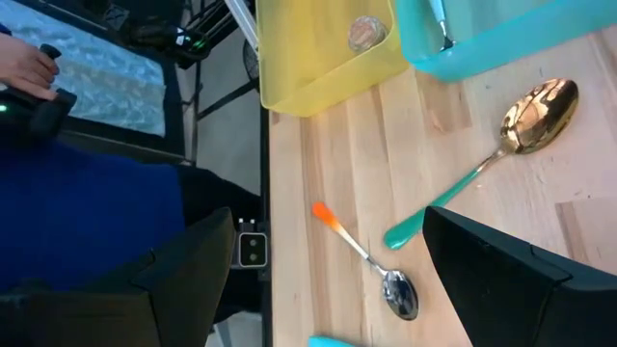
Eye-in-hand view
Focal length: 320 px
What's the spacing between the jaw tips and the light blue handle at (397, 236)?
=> 0.227 metres
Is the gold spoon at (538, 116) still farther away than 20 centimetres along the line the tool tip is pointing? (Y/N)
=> N
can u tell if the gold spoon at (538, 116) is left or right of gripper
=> Right
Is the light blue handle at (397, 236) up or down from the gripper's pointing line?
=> Down
